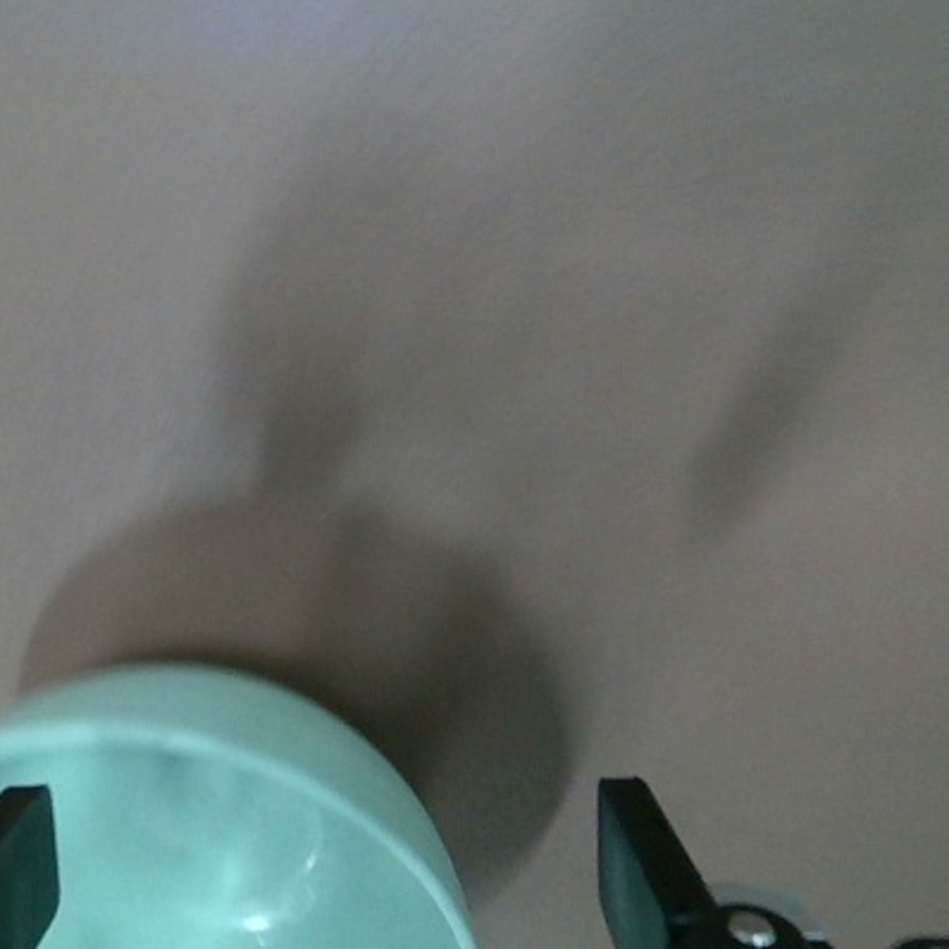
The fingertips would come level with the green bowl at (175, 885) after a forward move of 6.3 centimeters.
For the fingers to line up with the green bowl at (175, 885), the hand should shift 4.4 centimeters to the left.
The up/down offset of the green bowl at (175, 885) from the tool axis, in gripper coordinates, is 5.7 centimeters down.
